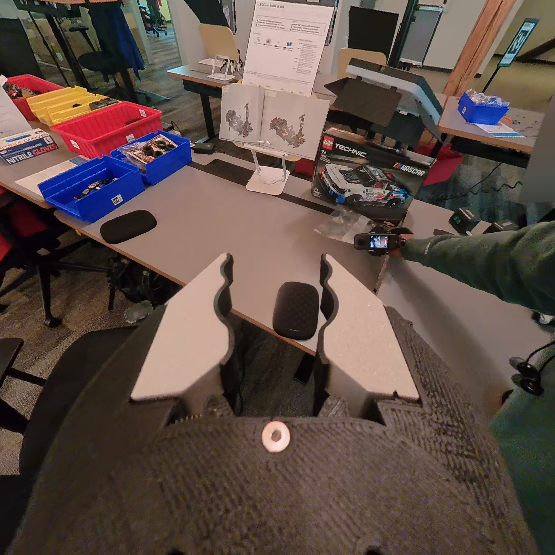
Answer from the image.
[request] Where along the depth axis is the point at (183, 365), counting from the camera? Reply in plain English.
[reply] In camera coordinates, the point at (183, 365) has a depth of 6.9 centimetres.
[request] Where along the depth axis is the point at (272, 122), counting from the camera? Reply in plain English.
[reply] In camera coordinates, the point at (272, 122) has a depth of 90.3 centimetres.
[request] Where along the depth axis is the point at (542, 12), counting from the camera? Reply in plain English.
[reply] In camera coordinates, the point at (542, 12) has a depth of 437.3 centimetres.
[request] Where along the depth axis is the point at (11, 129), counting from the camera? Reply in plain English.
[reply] In camera coordinates, the point at (11, 129) has a depth of 110.7 centimetres.
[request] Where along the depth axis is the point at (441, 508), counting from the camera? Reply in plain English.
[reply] In camera coordinates, the point at (441, 508) has a depth of 4.1 centimetres.
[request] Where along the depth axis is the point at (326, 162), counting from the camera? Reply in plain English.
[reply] In camera coordinates, the point at (326, 162) has a depth of 90.9 centimetres.
